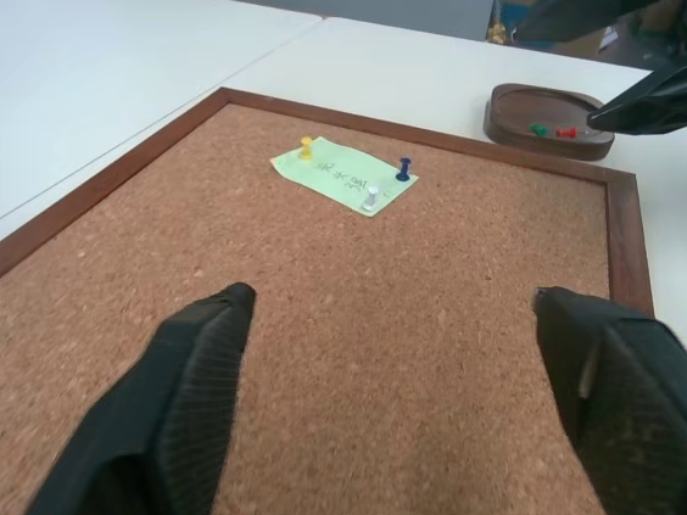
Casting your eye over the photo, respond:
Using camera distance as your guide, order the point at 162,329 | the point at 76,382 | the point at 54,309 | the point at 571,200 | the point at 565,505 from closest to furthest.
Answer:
the point at 162,329 < the point at 565,505 < the point at 76,382 < the point at 54,309 < the point at 571,200

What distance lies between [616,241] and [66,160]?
326 mm

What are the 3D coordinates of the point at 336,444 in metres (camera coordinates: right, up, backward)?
(-0.002, -0.063, -0.158)

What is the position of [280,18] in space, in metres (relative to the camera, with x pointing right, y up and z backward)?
(-0.072, 0.273, -0.546)

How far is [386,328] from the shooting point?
19.6 cm

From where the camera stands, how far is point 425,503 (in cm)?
14.5

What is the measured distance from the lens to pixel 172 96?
377mm

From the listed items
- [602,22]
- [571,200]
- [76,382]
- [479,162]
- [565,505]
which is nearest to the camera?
[565,505]

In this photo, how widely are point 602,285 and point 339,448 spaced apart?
14.8 centimetres

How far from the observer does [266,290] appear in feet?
0.689

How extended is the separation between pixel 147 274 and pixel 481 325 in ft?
0.485

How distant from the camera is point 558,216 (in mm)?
261

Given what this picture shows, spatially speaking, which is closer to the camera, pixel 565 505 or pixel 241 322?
pixel 241 322

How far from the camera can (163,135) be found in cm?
30.5

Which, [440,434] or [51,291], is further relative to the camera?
[51,291]

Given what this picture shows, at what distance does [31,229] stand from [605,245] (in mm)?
288

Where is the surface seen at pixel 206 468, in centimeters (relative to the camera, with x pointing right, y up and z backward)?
(-2.1, -3.2, -7.3)

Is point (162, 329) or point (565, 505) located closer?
point (162, 329)

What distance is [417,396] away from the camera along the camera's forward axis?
0.567ft

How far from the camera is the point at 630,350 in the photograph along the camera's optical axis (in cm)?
6.8

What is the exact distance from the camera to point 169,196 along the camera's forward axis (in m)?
0.260

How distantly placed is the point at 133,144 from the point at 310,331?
209 mm

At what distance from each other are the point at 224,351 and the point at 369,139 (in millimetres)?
254
